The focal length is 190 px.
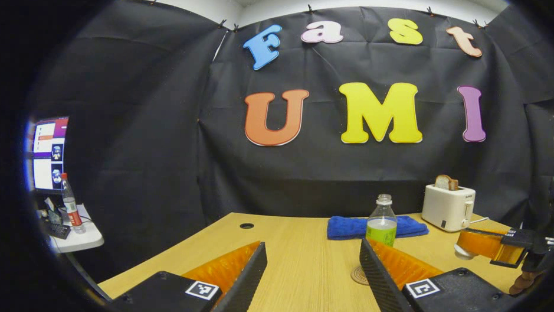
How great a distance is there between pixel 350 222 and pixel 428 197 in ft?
1.034

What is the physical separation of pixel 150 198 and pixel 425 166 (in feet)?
3.618

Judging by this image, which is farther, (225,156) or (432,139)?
(225,156)

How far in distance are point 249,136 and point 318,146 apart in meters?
0.307

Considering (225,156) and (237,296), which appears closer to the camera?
(237,296)

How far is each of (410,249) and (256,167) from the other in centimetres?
66.0

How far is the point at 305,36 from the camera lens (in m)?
0.803

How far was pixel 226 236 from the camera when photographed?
533 mm

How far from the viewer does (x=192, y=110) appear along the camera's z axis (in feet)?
2.786

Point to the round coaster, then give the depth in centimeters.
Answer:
[356,276], 28.1 centimeters

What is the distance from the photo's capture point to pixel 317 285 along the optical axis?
0.270 m

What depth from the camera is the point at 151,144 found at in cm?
66.7

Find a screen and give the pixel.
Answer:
(49, 150)

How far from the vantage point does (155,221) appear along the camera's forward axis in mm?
629

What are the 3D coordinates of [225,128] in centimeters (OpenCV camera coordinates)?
(-24.4, -14.6, 86.0)

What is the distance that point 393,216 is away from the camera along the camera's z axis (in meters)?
0.265

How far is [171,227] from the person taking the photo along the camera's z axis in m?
0.682

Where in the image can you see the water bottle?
[381, 224]

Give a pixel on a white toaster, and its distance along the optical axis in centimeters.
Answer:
(447, 207), 38.3 centimeters

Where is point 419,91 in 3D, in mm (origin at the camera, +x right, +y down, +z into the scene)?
(570, -323, 576)

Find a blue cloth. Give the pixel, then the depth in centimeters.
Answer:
(347, 227), 53.3 centimeters

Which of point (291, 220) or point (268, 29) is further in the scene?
point (268, 29)
